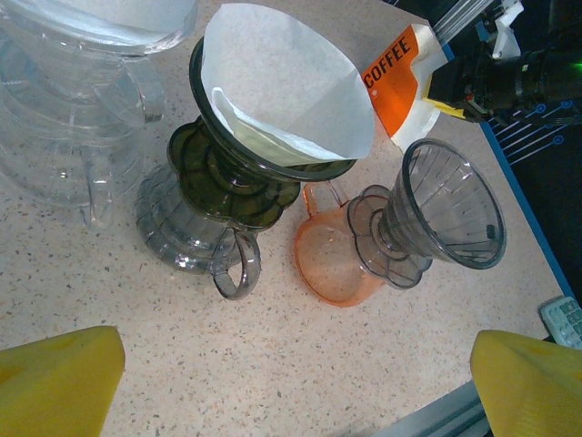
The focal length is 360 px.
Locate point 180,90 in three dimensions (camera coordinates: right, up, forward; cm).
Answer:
(-11.9, 13.7, 37.8)

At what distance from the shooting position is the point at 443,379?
40.3 centimetres

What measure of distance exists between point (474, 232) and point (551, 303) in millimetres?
428

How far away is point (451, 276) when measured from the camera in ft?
1.594

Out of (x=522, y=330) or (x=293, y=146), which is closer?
(x=293, y=146)

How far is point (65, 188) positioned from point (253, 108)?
0.168 meters

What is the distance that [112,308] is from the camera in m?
0.265

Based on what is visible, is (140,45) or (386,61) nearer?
(140,45)

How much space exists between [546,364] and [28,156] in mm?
338

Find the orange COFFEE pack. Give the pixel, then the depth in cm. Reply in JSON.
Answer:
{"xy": [393, 66], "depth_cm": 50.9}

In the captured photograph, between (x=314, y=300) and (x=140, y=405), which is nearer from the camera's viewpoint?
(x=140, y=405)

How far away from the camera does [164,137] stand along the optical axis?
346 mm

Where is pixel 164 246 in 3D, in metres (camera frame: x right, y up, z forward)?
(-0.099, -0.022, 0.275)

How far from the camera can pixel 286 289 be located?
0.347 meters

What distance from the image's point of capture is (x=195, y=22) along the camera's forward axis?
6.79 inches

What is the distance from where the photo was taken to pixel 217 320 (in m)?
0.301

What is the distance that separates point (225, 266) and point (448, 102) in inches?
13.84

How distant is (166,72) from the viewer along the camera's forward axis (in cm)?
37.9
